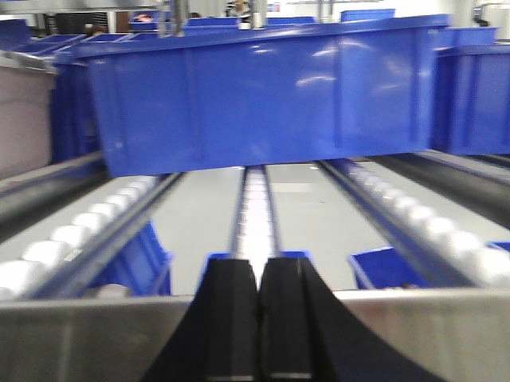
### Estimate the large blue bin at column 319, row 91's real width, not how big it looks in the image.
Approx. 16.9 centimetres

